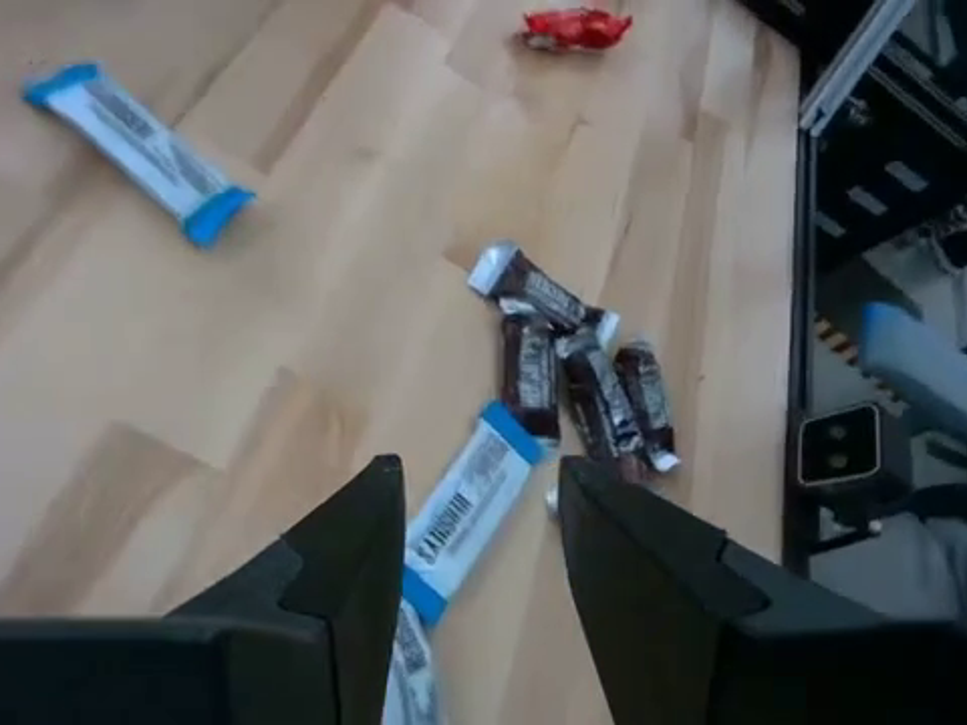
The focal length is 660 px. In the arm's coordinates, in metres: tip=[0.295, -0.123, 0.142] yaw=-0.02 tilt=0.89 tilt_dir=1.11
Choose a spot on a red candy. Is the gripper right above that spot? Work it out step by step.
Red candy: at (561, 33)
Spot straight below the gripper: (261, 579)
Error right in the image: about 0.147 m
Error up in the image: about 0.333 m
Image right, in the arm's axes = (cos(yaw), sin(yaw)) = (cos(-0.02), sin(-0.02)) = (1.000, -0.020)
Image up, in the arm's axes = (-sin(yaw), cos(yaw)) = (0.020, 1.000)
Move = error right * image right + error up * image up = 0.147 * (1.000, -0.020) + 0.333 * (0.020, 1.000) = (0.154, 0.330) m
Goal = tip + move = (0.295, -0.123) + (0.154, 0.330) = (0.449, 0.207) m
Length of the move = sqrt(0.154^2 + 0.330^2) = 0.364 m
Lined up (within 0.02 m)? 0.364 >= 0.02, so no
